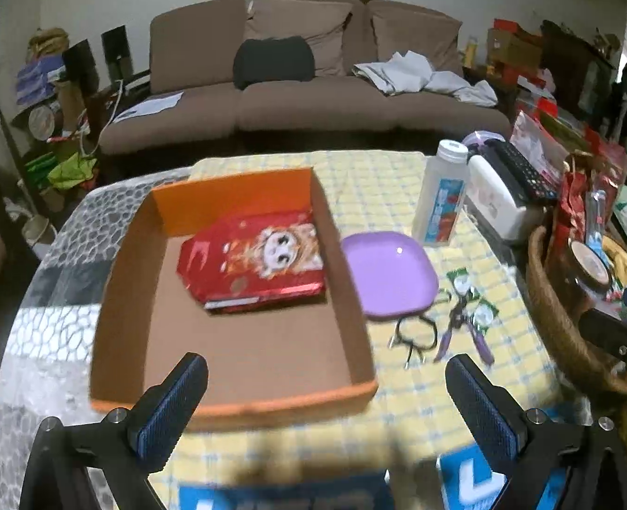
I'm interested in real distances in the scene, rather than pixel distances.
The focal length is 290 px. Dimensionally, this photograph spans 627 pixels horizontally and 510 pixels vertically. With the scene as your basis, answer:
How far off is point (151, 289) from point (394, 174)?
0.50 metres

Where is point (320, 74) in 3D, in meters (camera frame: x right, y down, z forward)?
(0.024, -0.936, 1.291)

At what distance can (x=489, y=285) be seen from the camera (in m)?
0.37

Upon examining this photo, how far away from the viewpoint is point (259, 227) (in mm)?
396

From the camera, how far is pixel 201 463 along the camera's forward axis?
0.693 ft

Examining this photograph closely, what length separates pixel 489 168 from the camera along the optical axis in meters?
0.44

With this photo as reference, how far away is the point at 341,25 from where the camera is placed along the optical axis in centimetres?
115.0

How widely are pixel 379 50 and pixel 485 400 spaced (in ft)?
5.48

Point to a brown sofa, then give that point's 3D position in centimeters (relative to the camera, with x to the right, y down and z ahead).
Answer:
[306,81], at (-4.3, -78.9, 115.2)

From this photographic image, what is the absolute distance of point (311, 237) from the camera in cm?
37.9

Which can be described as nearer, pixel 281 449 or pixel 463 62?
pixel 281 449

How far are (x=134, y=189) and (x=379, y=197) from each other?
508 mm

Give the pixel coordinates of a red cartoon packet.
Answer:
(254, 258)

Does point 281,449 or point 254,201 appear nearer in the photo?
point 281,449

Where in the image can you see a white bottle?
[441, 193]

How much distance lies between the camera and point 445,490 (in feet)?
0.60

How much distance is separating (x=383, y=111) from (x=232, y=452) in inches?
46.24

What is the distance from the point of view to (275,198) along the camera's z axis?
1.336 ft

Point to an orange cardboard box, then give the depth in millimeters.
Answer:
(231,394), 263 millimeters

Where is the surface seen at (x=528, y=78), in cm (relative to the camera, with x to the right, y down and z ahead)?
(150.4, -131.0, 135.2)

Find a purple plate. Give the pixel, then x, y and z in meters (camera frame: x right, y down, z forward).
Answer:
[388,272], at (0.100, 0.024, 0.378)

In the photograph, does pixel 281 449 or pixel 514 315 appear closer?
pixel 281 449
